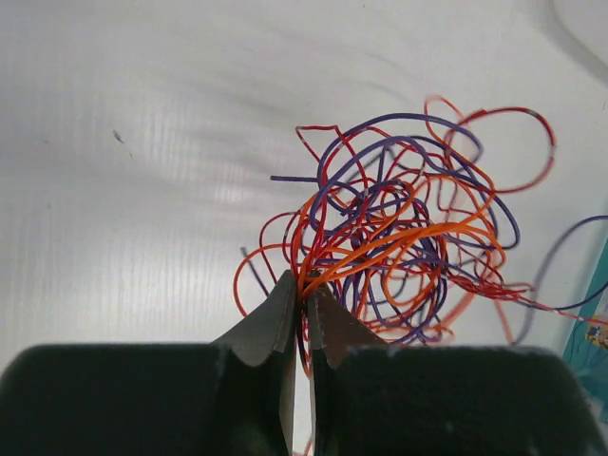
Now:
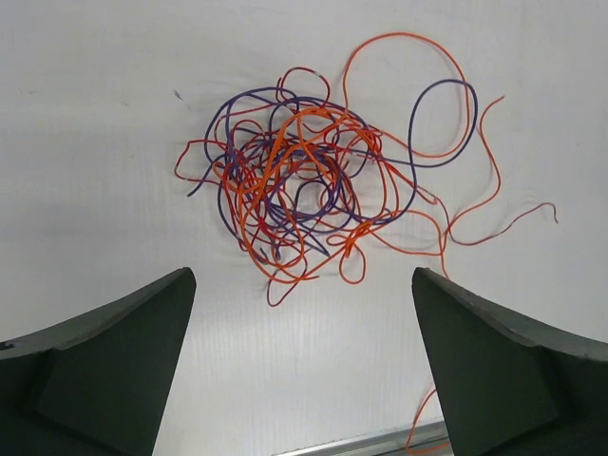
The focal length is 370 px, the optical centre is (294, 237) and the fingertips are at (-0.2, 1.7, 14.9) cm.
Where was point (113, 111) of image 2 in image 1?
[26, 150]
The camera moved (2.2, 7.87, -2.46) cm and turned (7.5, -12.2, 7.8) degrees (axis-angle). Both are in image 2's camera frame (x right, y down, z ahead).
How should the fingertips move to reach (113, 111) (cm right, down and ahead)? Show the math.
In image 1: (26, 150)
Lens distortion: small
Without the rotation = (26, 150) rotated by (-7.5, 12.2, -7.8) degrees = (129, 234)
Parallax in y = 234 - 111 = 123 px
Pixels from centre = 234 - 237 = -3 px
Depth = (focal length · move down - pixels from centre · move ahead) / parallax = (370 · 7.87 - (-3) · (-2.46)) / 123 = (2911.9 - 7.38) / 123 = 2904.52 / 123 = 23.6 cm
Right of the camera = (x - centre x) · depth / focal length = (113 - 294) · 23.6 / 370 = -11.5 cm
Down from the camera = (y - centre y) · depth / focal length = (111 - 237) · 23.6 / 370 = -8.0 cm
Offset = (right, down, depth) - fingertips = (-11.5, -8.0, 23.6) - (-0.2, 1.7, 14.9) = (-11.3, -9.7, 8.7) cm
Between the fingers? no
